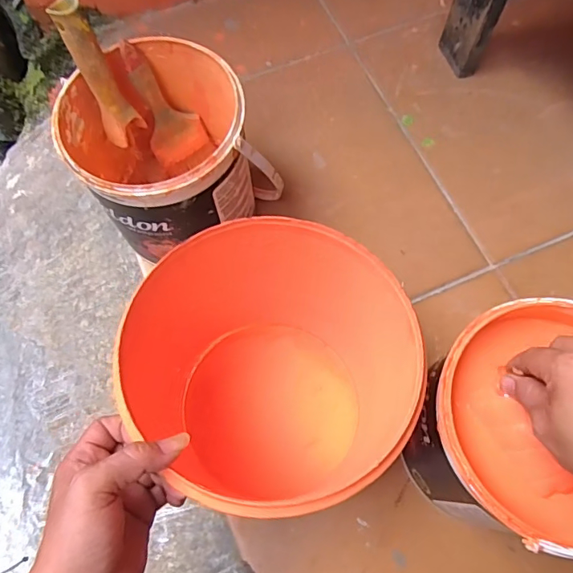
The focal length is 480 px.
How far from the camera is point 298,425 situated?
503 mm

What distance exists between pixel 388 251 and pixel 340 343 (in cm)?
13.9

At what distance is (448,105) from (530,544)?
0.572 meters

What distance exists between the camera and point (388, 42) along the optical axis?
74.3 cm

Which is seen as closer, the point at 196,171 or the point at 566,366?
the point at 566,366

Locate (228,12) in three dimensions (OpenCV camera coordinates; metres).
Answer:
(-0.093, -0.437, 0.770)

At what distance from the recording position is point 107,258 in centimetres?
62.4

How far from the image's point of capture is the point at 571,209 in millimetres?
612

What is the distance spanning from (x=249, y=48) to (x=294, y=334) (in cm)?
46.7

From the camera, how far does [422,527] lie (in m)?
0.472

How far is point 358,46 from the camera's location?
0.741 metres

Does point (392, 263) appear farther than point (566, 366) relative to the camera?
Yes

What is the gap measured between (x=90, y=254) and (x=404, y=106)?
48.3 cm

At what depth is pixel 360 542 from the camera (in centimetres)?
47.3

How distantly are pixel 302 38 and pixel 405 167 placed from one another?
281mm

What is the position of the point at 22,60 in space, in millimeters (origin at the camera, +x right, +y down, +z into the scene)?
(-424, -363, 769)

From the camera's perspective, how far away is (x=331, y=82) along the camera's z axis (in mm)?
713

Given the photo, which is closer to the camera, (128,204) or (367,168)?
(128,204)

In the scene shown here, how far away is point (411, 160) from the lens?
0.652m

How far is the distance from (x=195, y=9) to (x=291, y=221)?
1.858ft

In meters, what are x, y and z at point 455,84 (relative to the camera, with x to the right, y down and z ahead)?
(0.246, -0.294, 0.704)

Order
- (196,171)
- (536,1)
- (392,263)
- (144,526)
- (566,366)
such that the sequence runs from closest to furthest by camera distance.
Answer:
1. (566,366)
2. (144,526)
3. (196,171)
4. (392,263)
5. (536,1)

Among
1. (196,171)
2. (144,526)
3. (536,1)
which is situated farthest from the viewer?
(536,1)
